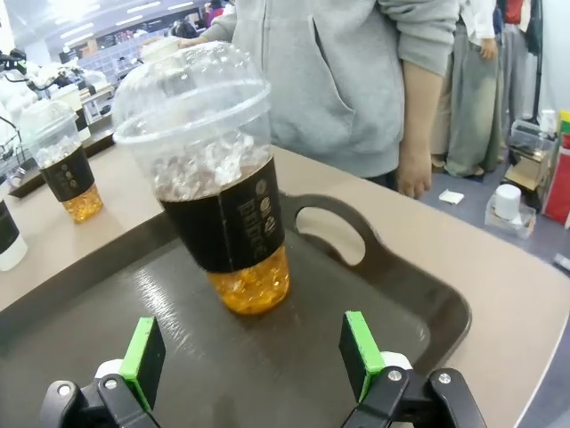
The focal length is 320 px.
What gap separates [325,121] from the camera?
1.636 feet

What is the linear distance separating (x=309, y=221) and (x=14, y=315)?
1.075 ft

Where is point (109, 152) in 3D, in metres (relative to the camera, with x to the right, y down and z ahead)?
(-0.404, -0.162, 0.651)

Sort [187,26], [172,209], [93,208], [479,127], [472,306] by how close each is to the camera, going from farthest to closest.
[187,26] → [479,127] → [93,208] → [472,306] → [172,209]

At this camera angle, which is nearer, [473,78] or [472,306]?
[472,306]

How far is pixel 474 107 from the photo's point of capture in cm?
151.3

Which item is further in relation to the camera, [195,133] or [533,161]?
[533,161]

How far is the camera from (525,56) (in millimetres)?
1592

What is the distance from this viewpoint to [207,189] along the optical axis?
0.525 feet

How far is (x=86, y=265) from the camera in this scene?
0.925 ft

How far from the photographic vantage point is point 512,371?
15.5 cm

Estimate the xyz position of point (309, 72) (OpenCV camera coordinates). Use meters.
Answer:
(0.037, -0.231, 0.460)

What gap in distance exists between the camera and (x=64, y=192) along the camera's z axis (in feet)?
1.216

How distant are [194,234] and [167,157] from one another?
49 millimetres

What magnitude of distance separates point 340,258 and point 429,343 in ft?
0.335

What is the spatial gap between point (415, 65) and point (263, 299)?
44.6cm

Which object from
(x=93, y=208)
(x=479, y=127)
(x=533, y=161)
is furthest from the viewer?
(x=479, y=127)

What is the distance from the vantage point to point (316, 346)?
0.203 meters

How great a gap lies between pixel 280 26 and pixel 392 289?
42.7 cm

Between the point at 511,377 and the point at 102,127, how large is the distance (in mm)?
1067

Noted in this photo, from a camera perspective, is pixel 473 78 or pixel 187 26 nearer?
pixel 473 78

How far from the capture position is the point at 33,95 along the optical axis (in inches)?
82.21

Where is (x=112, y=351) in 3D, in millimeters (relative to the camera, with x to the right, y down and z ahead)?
(-139, 103, 219)
